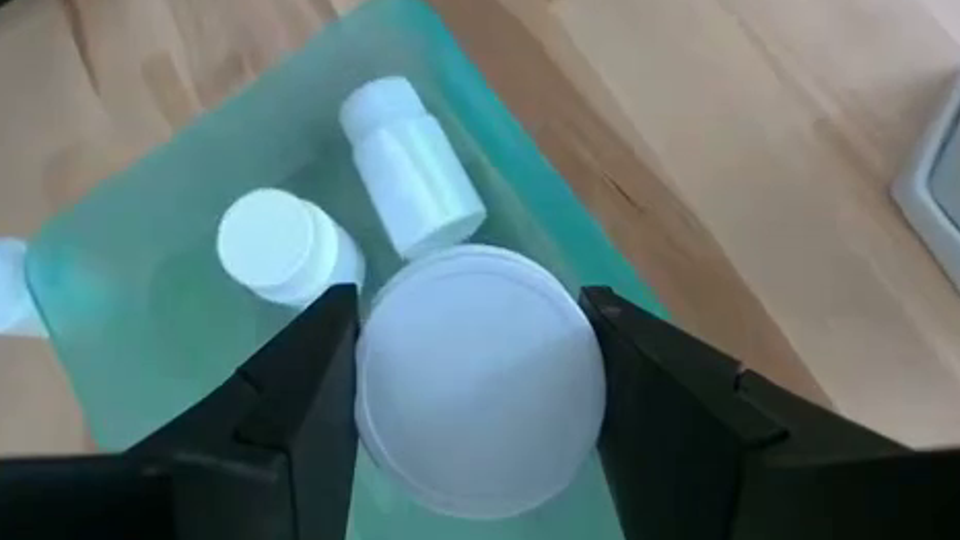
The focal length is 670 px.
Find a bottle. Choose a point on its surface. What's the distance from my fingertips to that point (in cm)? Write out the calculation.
Where the fingertips would meet: at (482, 311), depth ~ 10.9 cm
Bottle: at (425, 196), depth ~ 26.2 cm
Ahead = object depth - fingertip depth = 26.2 - 10.9 = 15.3 cm
Right of the fingertips ~ -0.7 cm
Down from the fingertips ~ -1.9 cm
Straight-line distance = sqrt(ahead**2 + right**2 + down**2) = sqrt(15.3**2 + (-0.7)**2 + (-1.9)**2) = 15.4 cm
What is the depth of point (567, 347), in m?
0.091
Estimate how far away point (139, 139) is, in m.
0.338
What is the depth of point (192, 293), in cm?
30.9
